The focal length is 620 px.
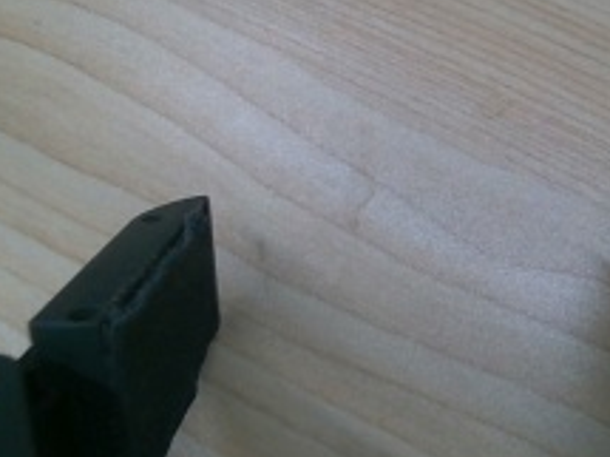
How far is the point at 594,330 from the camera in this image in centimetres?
10.0

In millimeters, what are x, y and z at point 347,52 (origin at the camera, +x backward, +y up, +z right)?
(-128, 37, 9)

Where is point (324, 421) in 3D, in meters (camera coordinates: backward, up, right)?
(-0.100, -0.030, 0.003)

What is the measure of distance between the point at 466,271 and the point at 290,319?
32 millimetres

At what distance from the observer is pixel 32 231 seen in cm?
11.9

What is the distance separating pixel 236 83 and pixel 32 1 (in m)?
0.05

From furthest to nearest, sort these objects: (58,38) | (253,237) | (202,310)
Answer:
(58,38) → (253,237) → (202,310)

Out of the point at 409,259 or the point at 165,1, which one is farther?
the point at 165,1

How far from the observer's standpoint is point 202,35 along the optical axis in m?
0.13

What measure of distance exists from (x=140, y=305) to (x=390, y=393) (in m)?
0.05

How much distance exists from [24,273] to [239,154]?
4.3 cm

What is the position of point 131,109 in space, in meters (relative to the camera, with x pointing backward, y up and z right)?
(-0.128, 0.024, -0.034)

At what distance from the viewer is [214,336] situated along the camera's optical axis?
10.6 cm

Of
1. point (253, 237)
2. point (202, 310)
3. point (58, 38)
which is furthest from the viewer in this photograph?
point (58, 38)

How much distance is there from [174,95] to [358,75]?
3.8 cm

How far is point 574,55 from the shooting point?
0.12m

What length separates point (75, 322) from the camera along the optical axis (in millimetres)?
64

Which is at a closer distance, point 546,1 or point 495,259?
point 495,259

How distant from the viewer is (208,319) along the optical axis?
101mm

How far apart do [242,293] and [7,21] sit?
8.5 centimetres

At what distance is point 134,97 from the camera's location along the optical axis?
129 mm

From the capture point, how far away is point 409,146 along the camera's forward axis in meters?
0.12
